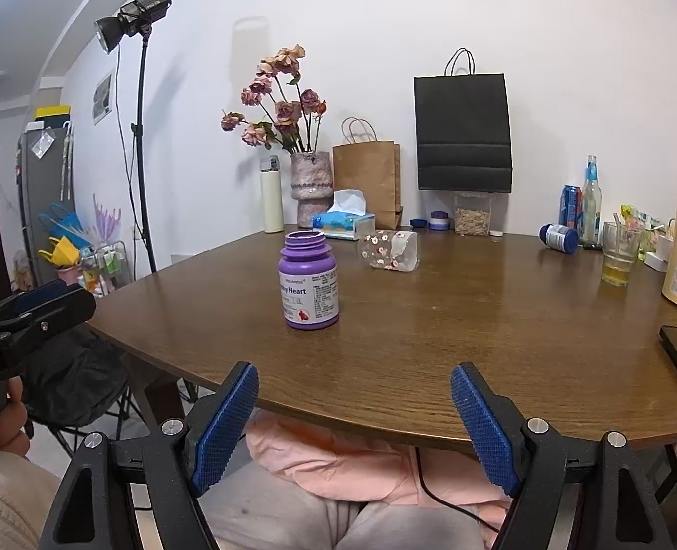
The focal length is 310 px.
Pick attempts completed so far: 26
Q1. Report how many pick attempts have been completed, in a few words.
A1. 26 pick attempts

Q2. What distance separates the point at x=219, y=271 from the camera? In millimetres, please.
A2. about 558 mm

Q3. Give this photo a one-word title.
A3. Tabletop

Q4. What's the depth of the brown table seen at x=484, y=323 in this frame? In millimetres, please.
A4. about 312 mm

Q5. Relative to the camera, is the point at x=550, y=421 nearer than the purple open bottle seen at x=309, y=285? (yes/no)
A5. yes

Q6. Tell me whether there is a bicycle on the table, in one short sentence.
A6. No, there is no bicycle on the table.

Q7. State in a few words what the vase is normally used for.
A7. Holding and displaying flowers

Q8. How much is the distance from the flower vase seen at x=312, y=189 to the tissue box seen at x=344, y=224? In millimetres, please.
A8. about 229 mm

